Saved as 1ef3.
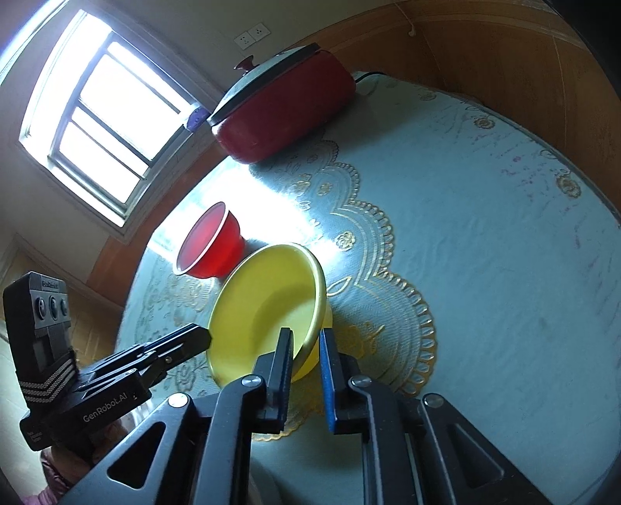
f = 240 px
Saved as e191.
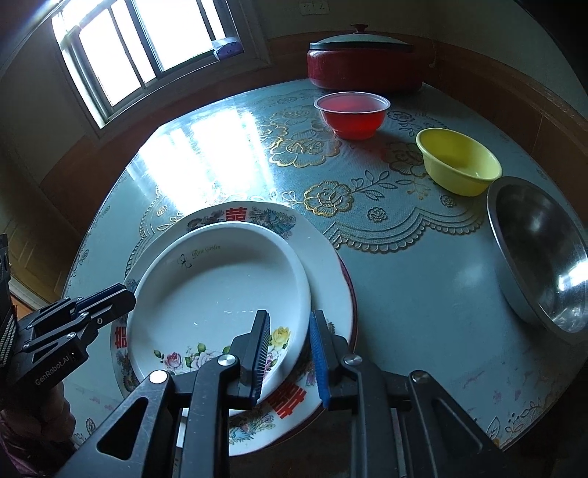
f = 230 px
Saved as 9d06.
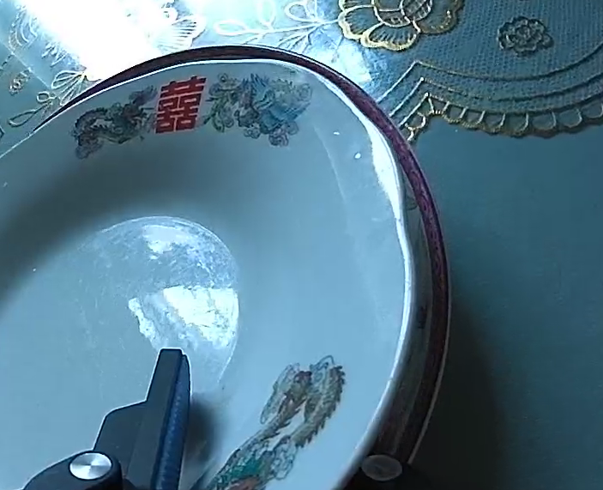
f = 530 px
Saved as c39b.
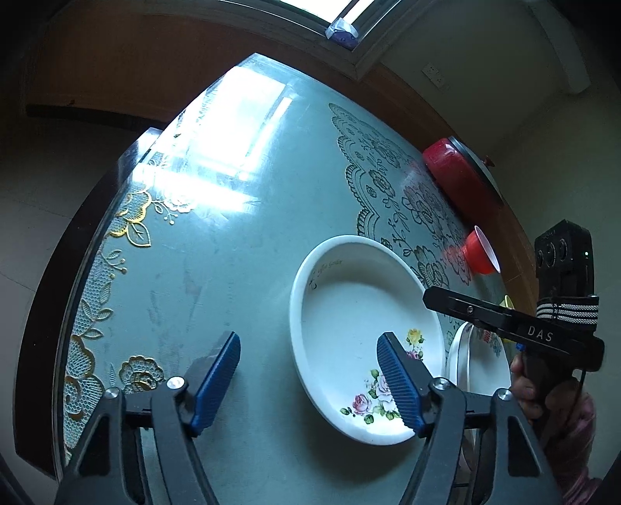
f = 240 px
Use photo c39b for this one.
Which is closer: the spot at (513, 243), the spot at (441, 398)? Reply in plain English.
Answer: The spot at (441, 398) sits closer.
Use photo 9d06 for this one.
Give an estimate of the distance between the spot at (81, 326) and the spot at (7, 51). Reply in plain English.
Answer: It comes to 0.291 m.
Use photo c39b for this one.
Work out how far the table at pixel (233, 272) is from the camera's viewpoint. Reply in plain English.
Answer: The table at pixel (233, 272) sits about 0.158 m away.
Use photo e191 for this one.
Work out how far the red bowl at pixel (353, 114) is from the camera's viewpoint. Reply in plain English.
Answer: Depth: 0.257 m.
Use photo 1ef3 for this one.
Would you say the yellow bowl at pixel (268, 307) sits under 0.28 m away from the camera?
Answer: yep
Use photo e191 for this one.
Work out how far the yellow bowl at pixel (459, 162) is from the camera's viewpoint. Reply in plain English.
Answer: Depth: 0.227 m.
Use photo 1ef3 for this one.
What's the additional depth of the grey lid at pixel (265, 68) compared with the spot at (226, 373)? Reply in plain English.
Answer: The grey lid at pixel (265, 68) is 0.141 m farther back.
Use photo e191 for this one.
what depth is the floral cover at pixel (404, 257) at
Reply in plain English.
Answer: About 0.182 m from the camera.
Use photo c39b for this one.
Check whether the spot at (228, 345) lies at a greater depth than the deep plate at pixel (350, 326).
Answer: nope
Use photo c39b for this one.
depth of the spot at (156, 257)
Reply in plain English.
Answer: 0.132 m, roughly.
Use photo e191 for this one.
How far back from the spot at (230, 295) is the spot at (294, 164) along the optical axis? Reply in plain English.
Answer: by 0.130 m
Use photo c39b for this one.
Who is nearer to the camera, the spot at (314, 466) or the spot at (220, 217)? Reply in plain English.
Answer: It's the spot at (314, 466).
